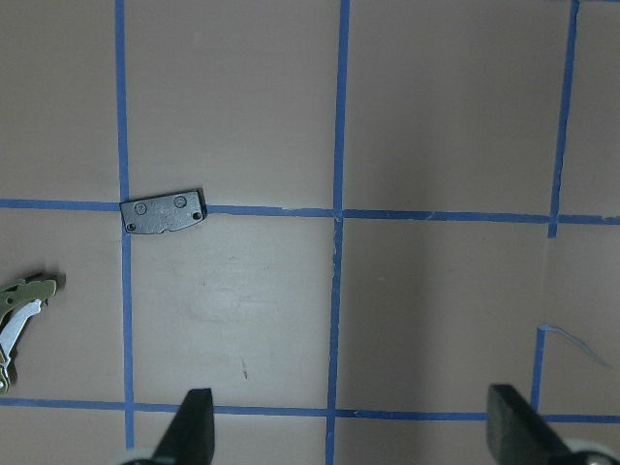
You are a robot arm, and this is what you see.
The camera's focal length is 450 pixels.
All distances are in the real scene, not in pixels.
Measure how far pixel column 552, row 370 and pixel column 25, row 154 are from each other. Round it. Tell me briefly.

Approximately 65 cm.

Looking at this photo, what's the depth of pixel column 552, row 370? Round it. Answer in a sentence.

It's roughly 53 cm from the lens.

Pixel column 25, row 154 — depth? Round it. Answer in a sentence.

Pixel column 25, row 154 sits about 50 cm away.

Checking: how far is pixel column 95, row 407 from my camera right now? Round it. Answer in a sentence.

I'd estimate 54 cm.

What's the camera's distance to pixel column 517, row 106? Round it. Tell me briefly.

Close to 49 cm.

